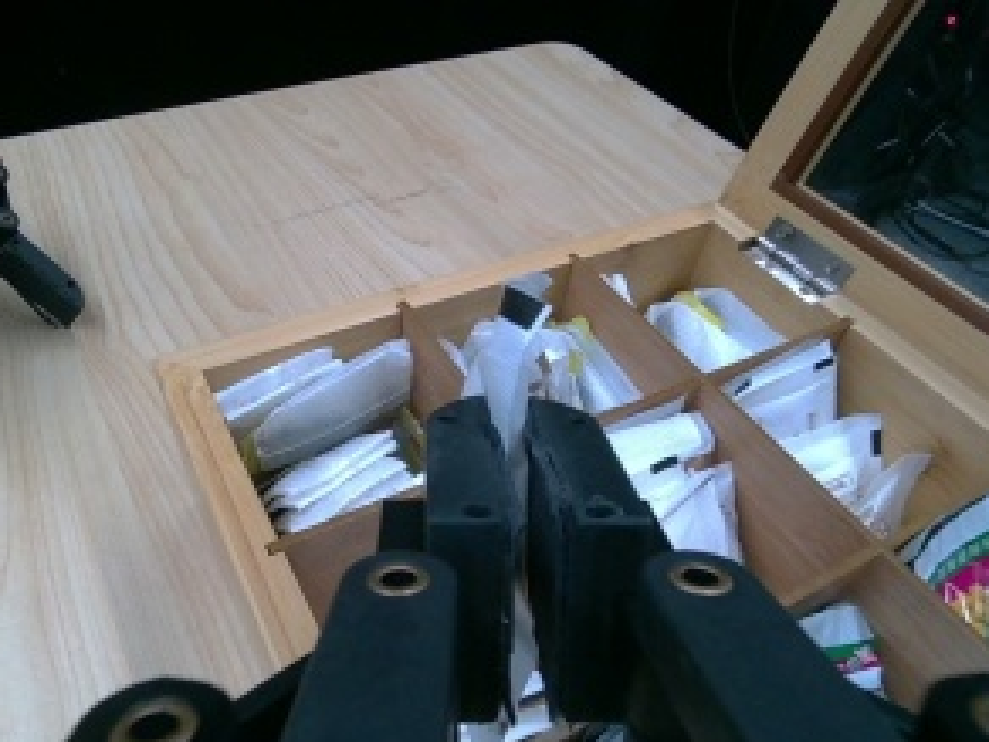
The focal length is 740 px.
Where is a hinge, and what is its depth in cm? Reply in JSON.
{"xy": [794, 259], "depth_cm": 27.7}
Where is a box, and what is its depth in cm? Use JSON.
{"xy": [987, 401], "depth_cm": 23.2}
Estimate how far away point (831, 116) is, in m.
0.271
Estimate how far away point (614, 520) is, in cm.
7.4
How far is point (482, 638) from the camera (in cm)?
7.5
